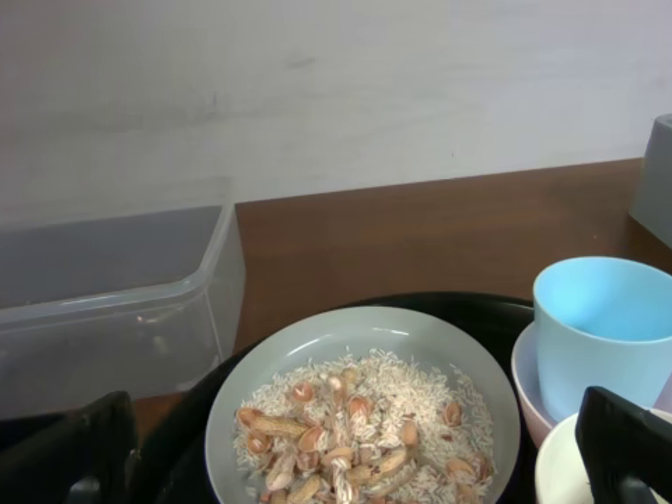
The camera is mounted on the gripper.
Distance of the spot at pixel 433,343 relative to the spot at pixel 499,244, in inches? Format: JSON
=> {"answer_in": 6.8}
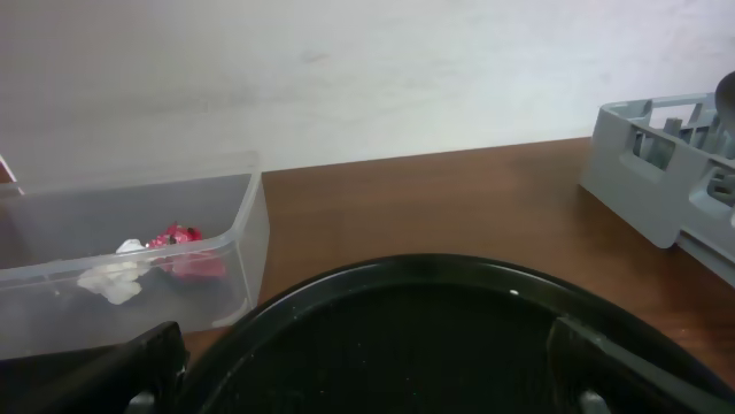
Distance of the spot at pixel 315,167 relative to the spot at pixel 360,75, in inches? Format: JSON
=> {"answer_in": 6.3}
